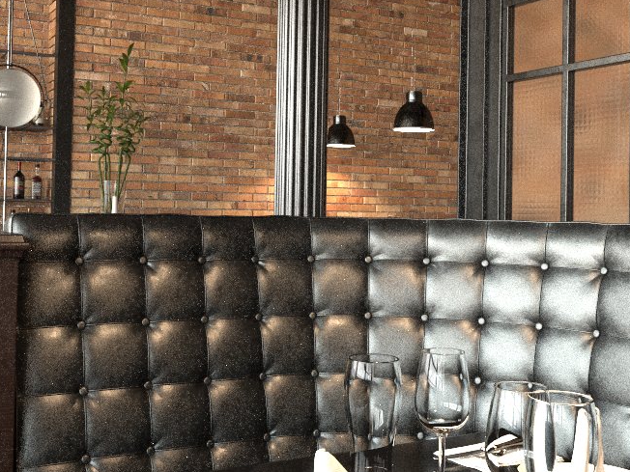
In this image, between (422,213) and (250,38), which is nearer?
(250,38)

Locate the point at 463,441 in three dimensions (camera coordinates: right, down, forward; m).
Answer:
(0.31, 0.42, 1.79)

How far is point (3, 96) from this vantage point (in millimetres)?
4791

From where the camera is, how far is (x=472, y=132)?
359 centimetres

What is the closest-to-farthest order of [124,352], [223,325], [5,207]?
[124,352]
[223,325]
[5,207]

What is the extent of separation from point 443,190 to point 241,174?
7.22ft

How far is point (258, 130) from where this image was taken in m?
7.49

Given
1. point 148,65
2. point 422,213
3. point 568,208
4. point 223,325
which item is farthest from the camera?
point 422,213

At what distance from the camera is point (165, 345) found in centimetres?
242

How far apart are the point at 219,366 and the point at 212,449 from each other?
0.76ft

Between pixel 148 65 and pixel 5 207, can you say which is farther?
pixel 148 65

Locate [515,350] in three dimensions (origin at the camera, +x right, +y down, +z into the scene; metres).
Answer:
(0.58, 0.33, 2.50)

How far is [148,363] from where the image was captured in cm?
239

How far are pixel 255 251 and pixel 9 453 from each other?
34.9 inches

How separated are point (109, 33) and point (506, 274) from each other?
513 centimetres

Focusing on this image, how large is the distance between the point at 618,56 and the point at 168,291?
1706 mm

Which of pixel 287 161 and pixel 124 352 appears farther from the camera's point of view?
pixel 287 161

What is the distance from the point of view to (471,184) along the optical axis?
3596 millimetres

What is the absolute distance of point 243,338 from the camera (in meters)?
2.53

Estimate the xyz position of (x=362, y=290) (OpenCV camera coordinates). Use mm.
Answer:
(148, 166, 2659)

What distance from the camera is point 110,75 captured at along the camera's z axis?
6842 mm

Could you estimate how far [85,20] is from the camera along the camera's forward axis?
6.71 metres

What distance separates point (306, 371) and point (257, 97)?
203 inches
